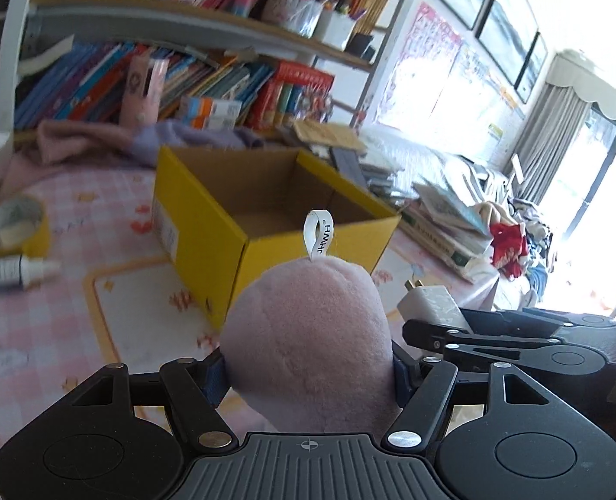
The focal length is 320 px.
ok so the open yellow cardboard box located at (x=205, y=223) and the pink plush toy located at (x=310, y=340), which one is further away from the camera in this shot The open yellow cardboard box
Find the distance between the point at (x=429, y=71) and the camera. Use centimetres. About 144.9 cm
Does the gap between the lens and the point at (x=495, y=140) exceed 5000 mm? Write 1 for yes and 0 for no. 0
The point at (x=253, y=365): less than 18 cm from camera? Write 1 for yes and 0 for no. 1
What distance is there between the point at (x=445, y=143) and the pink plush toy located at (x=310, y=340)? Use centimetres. About 221.6 cm
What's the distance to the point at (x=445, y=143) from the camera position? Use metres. About 1.971 m
